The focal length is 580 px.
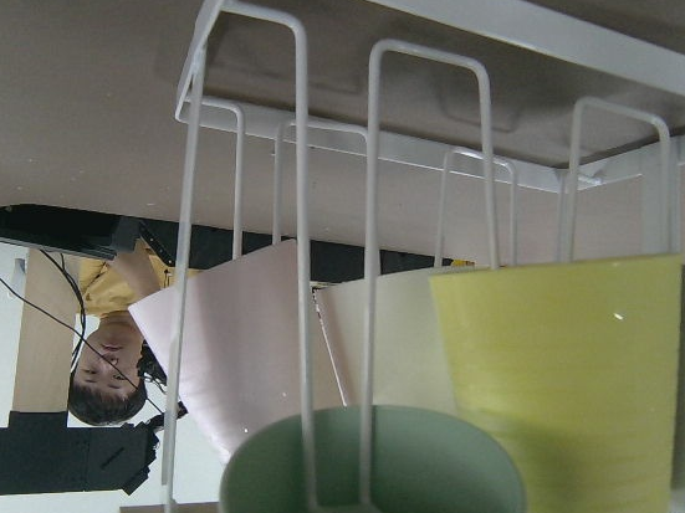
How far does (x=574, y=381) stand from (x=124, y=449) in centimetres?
114.0

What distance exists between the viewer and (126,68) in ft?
0.798

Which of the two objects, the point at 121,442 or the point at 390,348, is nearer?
the point at 390,348

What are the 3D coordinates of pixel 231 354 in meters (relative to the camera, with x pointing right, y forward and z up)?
(-0.042, 0.216, -0.037)

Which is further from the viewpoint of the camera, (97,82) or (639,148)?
(639,148)

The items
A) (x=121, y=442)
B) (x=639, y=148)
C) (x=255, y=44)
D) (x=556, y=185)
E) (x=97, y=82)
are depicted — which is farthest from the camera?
(x=121, y=442)

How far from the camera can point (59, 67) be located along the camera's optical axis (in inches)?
9.62

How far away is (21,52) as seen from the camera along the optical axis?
23.3 centimetres

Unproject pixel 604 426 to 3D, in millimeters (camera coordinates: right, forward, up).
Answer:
(74, 164, -48)

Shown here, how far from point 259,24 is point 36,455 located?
1106 mm

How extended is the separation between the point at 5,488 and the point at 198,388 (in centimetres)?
104.4

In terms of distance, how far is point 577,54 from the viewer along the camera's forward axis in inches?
7.10

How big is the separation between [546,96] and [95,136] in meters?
0.246

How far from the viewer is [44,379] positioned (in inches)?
42.19

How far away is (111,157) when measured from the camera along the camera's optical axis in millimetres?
378

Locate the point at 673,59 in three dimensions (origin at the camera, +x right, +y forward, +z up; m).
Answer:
(0.110, 0.197, 0.066)

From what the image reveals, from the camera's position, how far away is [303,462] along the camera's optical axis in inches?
6.98

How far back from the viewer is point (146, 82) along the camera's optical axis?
10.04 inches

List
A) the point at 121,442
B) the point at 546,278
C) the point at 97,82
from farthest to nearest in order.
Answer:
1. the point at 121,442
2. the point at 97,82
3. the point at 546,278

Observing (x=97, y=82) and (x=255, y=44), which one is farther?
(x=97, y=82)

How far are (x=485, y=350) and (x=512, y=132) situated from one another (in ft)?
0.484

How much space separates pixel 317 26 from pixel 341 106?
0.071m

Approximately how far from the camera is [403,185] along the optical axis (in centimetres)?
40.1
